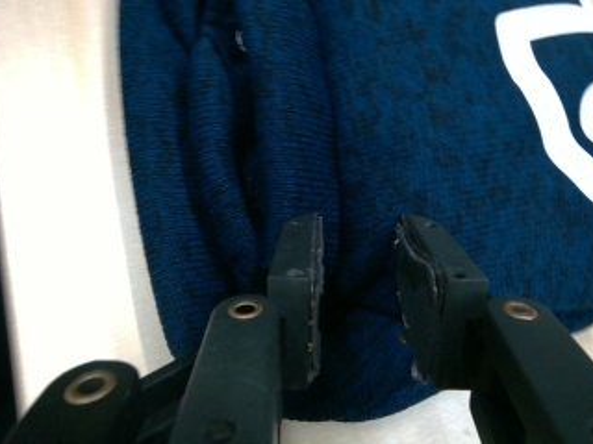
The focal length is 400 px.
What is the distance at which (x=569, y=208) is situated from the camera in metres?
0.140

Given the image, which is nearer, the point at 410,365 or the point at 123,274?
the point at 410,365

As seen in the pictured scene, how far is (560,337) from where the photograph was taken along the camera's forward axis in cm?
6.0

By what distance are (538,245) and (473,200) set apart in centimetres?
3.1

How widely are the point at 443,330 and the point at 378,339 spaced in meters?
0.030

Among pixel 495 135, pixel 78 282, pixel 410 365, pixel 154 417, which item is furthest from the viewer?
pixel 495 135

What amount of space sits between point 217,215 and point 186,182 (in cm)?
1.5

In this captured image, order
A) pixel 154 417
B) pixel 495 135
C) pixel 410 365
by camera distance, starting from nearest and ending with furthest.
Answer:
1. pixel 154 417
2. pixel 410 365
3. pixel 495 135

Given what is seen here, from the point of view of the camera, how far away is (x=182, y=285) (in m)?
0.097

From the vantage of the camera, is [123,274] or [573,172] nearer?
[123,274]

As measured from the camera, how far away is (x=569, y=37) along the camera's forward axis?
0.164 metres

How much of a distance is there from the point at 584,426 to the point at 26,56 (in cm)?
17.7

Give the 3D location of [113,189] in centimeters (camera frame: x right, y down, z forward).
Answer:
(-5.7, -1.0, 13.0)

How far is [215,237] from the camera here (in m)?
0.104

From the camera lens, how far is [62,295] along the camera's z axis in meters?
0.119

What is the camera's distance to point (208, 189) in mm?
107

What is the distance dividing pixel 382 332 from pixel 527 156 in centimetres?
9.2

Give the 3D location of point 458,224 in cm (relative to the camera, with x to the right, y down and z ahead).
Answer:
(4.7, 0.1, 11.4)

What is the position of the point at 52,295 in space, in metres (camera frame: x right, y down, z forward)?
(-0.069, 0.021, 0.118)

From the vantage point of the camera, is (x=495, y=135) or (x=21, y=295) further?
(x=495, y=135)

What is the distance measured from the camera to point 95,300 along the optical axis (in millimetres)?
120

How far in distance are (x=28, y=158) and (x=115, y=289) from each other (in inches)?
1.99

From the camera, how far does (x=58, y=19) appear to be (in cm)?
14.8
